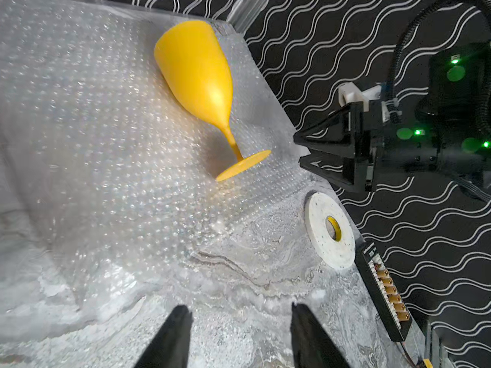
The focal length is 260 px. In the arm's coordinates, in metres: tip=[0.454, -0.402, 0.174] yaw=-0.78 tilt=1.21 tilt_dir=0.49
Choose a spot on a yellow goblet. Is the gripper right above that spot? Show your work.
Yellow goblet: pixel (199, 77)
Going straight down, the gripper lands at: (117, 353)
Error right in the image ≈ 0.003 m
Error up in the image ≈ 0.259 m
Image right, in the arm's axes = (cos(yaw), sin(yaw)) = (cos(-0.78), sin(-0.78)) = (0.711, -0.703)
Image up, in the arm's axes = (-sin(yaw), cos(yaw)) = (0.703, 0.711)
Move = error right * image right + error up * image up = 0.003 * (0.711, -0.703) + 0.259 * (0.703, 0.711) = (0.184, 0.182) m
Target = tip + move = (0.454, -0.402) + (0.184, 0.182) = (0.638, -0.220) m
Length of the move = sqrt(0.184^2 + 0.182^2) = 0.259 m
Lined up (within 0.02 m)? 0.259 >= 0.02, so no
